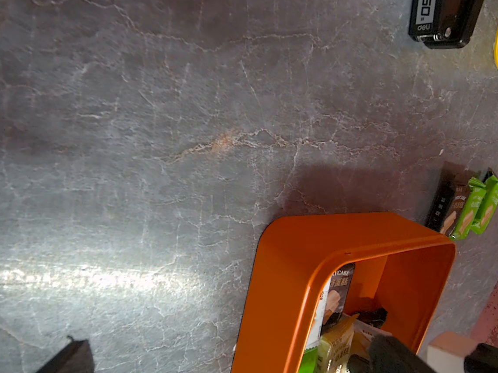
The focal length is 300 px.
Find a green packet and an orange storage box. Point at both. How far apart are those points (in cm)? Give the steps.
Green packet: at (476, 185), depth ~ 36.9 cm
Orange storage box: at (368, 245), depth ~ 20.3 cm
Gap in the image plane ~ 21.6 cm
Depth gap = 36.9 - 20.3 = 16.6 cm
Straight-line distance = sqrt(gap in the image plane**2 + depth gap**2) = sqrt(21.6**2 + 16.6**2) = 27.2 cm
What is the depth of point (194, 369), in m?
0.225
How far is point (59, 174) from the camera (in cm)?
13.9
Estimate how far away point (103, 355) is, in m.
0.180
